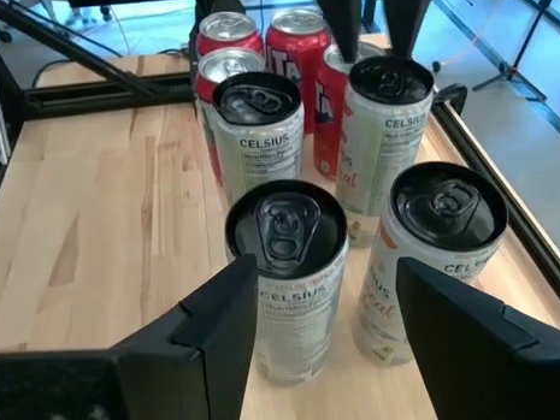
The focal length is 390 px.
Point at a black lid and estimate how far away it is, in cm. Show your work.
Location: (258, 99)
Edge pixels: (213, 98), (300, 98)
Apparent span = 300 - 213 = 87 px
Actual span ≈ 5.3 cm
Depth = focal length × actual span / apparent span = 390 × 5.3 / 87 = 23.8 cm
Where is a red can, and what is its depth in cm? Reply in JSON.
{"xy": [298, 34], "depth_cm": 35.5}
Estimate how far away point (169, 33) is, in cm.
245.6
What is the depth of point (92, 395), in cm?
3.5
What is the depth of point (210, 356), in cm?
6.0
